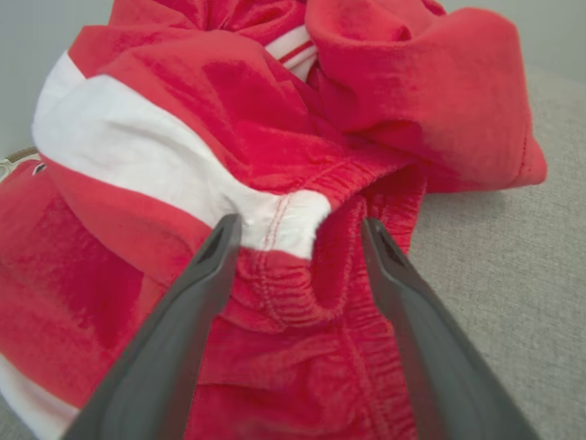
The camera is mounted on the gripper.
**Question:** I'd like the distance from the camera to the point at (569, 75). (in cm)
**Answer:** 21.7 cm

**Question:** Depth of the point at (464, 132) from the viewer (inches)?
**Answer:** 3.9 in

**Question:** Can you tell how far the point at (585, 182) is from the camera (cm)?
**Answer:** 15.4 cm

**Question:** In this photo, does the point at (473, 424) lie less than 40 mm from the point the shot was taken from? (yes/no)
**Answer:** no

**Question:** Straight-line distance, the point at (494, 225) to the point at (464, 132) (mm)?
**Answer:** 63 mm

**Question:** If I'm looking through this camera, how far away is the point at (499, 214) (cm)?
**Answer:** 14.3 cm

